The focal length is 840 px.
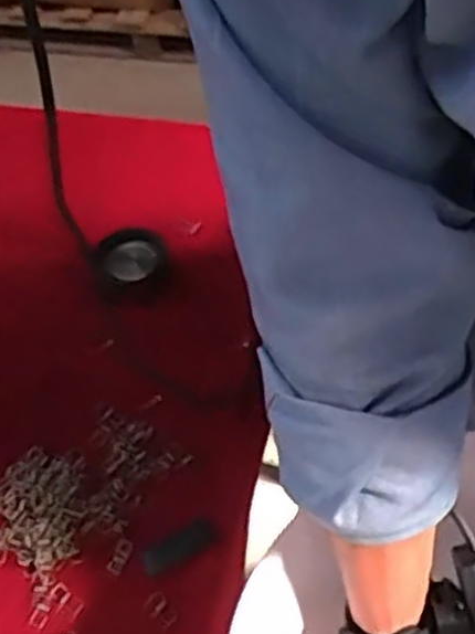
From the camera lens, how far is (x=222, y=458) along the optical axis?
2.077 feet

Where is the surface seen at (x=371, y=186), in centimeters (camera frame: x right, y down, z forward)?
(4.6, -4.4, 30.1)

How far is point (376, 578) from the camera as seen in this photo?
425 millimetres

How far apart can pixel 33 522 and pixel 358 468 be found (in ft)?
1.067

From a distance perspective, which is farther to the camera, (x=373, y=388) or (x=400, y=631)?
(x=400, y=631)

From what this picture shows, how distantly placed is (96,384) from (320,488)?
346mm

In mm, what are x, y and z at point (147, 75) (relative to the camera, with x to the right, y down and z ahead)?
(-197, -511, 1887)

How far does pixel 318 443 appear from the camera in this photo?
14.97 inches

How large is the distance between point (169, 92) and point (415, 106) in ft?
5.517

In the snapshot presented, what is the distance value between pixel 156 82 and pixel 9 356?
50.37 inches

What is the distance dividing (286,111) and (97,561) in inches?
16.22

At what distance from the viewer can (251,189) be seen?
0.318 metres

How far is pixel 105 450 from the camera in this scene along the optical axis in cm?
65.8

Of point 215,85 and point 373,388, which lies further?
point 373,388

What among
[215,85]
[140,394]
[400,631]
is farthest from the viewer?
[140,394]

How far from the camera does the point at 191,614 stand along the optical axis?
570 mm

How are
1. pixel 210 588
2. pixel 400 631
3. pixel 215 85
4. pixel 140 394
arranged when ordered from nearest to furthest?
pixel 215 85 < pixel 400 631 < pixel 210 588 < pixel 140 394

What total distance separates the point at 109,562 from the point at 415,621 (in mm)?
249

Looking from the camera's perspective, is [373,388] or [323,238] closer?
[323,238]

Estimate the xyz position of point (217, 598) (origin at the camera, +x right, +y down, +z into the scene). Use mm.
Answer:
(-15, 204, 588)

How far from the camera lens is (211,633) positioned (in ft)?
1.889

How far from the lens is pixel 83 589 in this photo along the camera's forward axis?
58.6cm

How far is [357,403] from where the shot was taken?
37.2 cm
